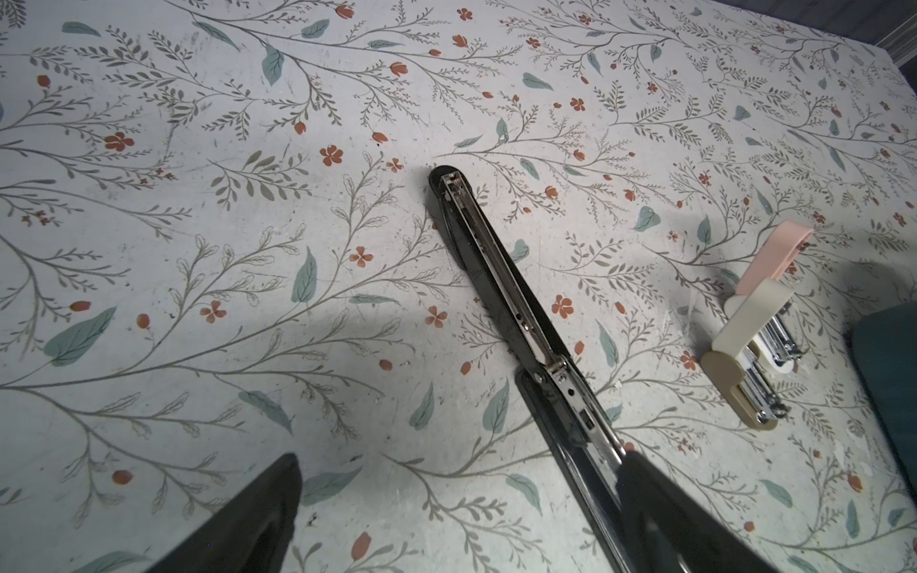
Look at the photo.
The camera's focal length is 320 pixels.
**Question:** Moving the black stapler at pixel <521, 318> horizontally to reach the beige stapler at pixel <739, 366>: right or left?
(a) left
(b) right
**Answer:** (b) right

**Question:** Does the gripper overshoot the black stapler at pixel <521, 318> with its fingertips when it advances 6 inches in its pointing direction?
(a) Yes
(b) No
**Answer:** (a) Yes

